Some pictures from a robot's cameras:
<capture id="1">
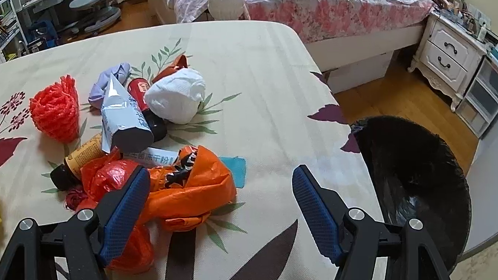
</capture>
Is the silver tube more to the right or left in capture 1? Left
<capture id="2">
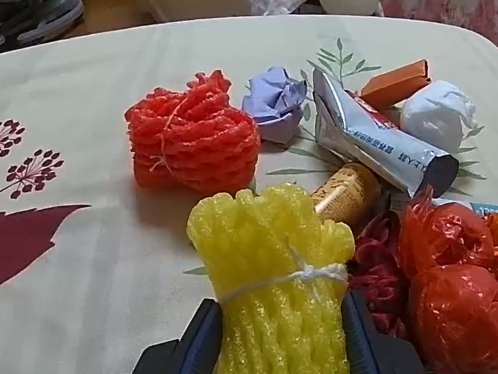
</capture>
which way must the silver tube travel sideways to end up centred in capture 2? Left
